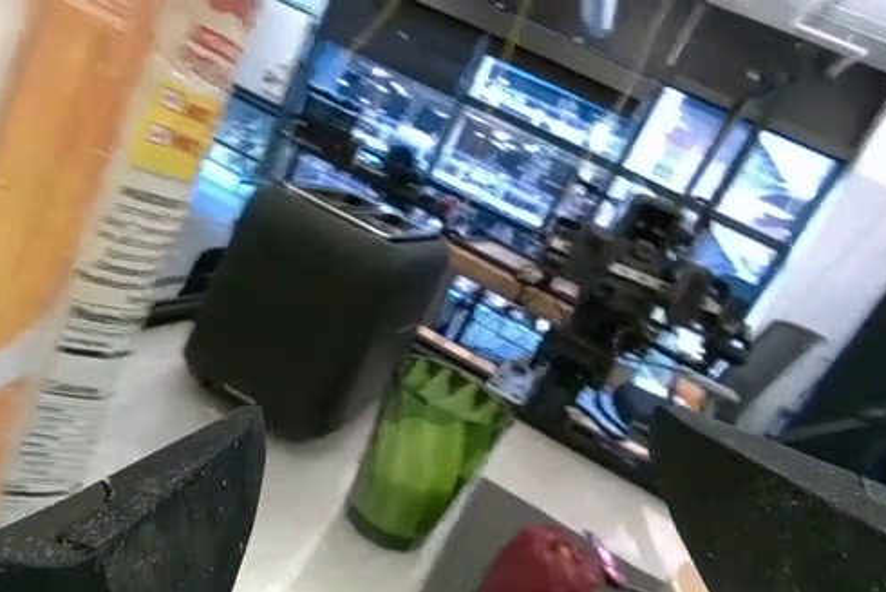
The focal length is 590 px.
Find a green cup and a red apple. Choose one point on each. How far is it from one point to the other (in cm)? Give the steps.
Green cup: at (443, 419), depth ≈ 37.0 cm
Red apple: at (543, 578), depth ≈ 32.2 cm
Difference across the image ≈ 9.6 cm
Depth difference = 37.0 - 32.2 = 4.8 cm
Distance = √(difference across the image² + depth difference²) = √(9.6² + 4.8²) = 10.7 cm
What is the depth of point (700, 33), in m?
3.609
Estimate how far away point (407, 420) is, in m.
0.377
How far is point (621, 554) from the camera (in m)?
0.546
